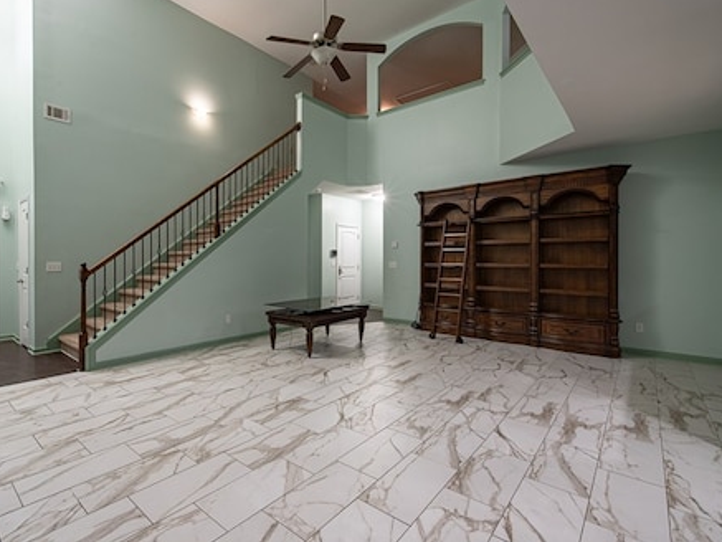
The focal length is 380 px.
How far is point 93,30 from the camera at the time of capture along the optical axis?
494 cm

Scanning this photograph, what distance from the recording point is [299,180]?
20.9ft

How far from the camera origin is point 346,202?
843 centimetres

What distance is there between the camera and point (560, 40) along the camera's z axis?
287 cm

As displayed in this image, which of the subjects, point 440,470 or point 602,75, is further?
point 602,75

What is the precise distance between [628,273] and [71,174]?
7467 mm

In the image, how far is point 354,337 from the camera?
5.89 m

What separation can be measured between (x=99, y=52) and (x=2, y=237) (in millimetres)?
3120

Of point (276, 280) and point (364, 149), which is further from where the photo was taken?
point (364, 149)

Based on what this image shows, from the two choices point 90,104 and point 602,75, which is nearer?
point 602,75

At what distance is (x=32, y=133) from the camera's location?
435cm

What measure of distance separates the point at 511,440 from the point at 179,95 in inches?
262

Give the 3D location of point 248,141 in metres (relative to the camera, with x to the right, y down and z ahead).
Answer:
(-2.31, -2.60, 7.36)

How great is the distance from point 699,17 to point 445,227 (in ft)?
12.6

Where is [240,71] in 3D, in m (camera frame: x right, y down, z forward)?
(-2.41, -3.89, 7.11)

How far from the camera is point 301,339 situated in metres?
5.67

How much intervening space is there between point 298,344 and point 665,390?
3927mm

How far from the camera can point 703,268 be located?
5.00 meters

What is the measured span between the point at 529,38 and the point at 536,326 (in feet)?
12.4

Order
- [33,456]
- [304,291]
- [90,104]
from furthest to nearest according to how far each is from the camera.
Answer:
[304,291] → [90,104] → [33,456]

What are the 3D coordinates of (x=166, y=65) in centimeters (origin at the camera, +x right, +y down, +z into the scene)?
(-323, -338, 582)

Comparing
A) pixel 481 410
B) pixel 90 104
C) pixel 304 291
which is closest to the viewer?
pixel 481 410

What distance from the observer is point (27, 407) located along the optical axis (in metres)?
2.89
